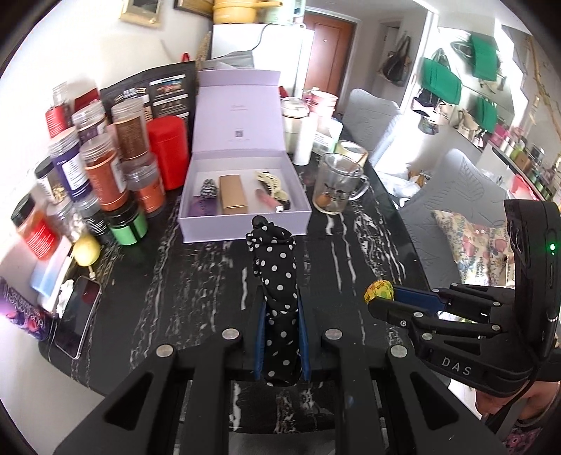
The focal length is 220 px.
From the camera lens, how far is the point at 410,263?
0.393m

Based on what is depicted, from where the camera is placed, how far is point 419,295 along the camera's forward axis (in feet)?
0.499

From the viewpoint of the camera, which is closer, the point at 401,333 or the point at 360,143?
the point at 401,333

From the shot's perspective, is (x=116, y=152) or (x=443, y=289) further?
(x=116, y=152)

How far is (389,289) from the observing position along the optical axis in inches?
6.45

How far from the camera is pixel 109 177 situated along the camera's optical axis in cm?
24.0

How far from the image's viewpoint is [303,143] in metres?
0.522

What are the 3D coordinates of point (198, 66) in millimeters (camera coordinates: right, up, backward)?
(-284, 601, -538)

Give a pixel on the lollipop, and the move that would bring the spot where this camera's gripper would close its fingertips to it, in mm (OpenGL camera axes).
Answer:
(379, 291), offset (84, -12, -33)

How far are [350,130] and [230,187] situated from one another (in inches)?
29.71

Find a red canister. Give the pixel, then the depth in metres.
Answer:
(168, 151), 0.368 metres

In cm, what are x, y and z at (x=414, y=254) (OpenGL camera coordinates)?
(29.9, -4.0, -41.0)

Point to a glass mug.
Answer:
[337, 189]

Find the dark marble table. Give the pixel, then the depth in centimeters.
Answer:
(175, 280), 30.7 centimeters

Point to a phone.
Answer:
(77,315)

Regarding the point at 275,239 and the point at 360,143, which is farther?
the point at 360,143

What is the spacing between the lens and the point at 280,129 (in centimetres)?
49.5

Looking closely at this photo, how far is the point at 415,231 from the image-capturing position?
58.8cm

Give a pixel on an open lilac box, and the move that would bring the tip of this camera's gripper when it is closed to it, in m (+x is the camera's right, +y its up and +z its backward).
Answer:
(242, 224), offset (-0.061, 0.055, -0.223)

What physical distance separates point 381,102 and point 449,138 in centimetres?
168.8

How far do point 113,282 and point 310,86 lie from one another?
417.6cm

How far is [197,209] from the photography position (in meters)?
0.384

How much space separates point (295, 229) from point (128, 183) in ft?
1.051
